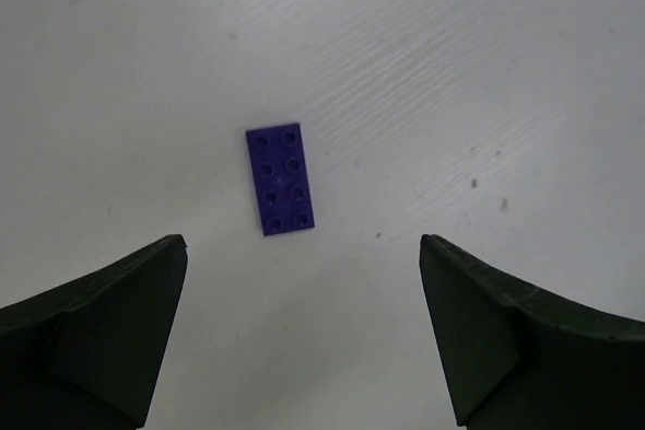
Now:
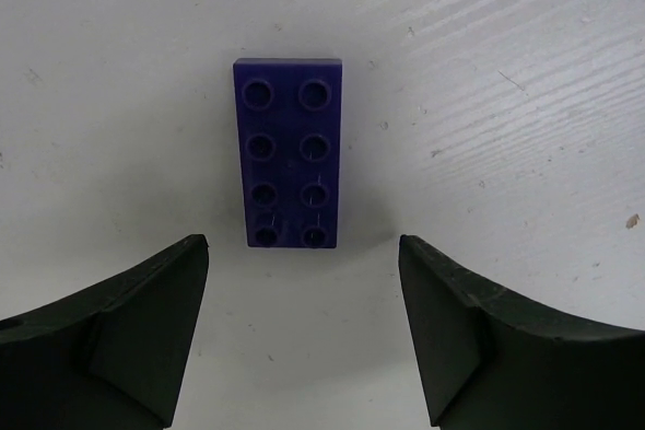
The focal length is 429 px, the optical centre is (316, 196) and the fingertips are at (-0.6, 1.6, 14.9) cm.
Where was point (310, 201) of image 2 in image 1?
[295, 198]
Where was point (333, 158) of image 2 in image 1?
[303, 169]
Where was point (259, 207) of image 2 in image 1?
[269, 205]
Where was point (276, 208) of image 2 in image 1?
[277, 205]
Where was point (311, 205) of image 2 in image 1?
[296, 200]
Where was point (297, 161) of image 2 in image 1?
[285, 175]
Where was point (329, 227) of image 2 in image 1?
[308, 212]
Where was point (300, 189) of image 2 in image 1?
[289, 192]
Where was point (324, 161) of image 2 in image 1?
[299, 172]
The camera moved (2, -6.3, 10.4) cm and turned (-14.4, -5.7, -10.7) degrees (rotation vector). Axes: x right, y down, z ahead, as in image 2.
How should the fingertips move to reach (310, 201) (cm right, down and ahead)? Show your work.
Match in image 1: (295, 198)
Lens distortion: small
Without the rotation = (295, 198) rotated by (14.4, 5.7, 10.7) degrees = (348, 88)
Disparity in y = 88 - 201 = -113 px
Pixels from centre = 88 - 196 = -108 px
Depth = (focal length × move down - pixels from centre × move ahead) / disparity = (429 × (-6.3) - (-108) × 10.4) / (-113) = (-2702.7 - (-1123.2)) / (-113) = -1579.5 / (-113) = 14.0 cm
Right of the camera = (x - centre x) × depth / focal length = (310 - 316) × 14.0 / 429 = -0.2 cm
Down from the camera = (y - centre y) × depth / focal length = (201 - 196) × 14.0 / 429 = 0.2 cm
From the fingertips = (right, down, depth) - fingertips = (-0.2, 0.2, 14.0) - (-0.6, 1.6, 14.9) = (0.4, -1.4, -0.9) cm
Between the fingers? maybe
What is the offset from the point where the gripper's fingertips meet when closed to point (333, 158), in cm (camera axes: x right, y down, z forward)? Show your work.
Match in image 1: (303, 169)
Lens distortion: small
Without the rotation = (303, 169) rotated by (14.4, 5.7, 10.7) degrees = (362, 59)
Disparity in y = 59 - 158 = -99 px
Pixels from centre = 59 - 196 = -137 px
Depth = (focal length × move down - pixels from centre × move ahead) / disparity = (429 × (-6.3) - (-137) × 10.4) / (-99) = (-2702.7 - (-1424.8)) / (-99) = -1277.9 / (-99) = 12.9 cm
Right of the camera = (x - centre x) × depth / focal length = (333 - 316) × 12.9 / 429 = 0.5 cm
Down from the camera = (y - centre y) × depth / focal length = (158 - 196) × 12.9 / 429 = -1.1 cm
From the fingertips = (right, down, depth) - fingertips = (0.5, -1.1, 12.9) - (-0.6, 1.6, 14.9) = (1.1, -2.7, -2.0) cm
Between the fingers? no
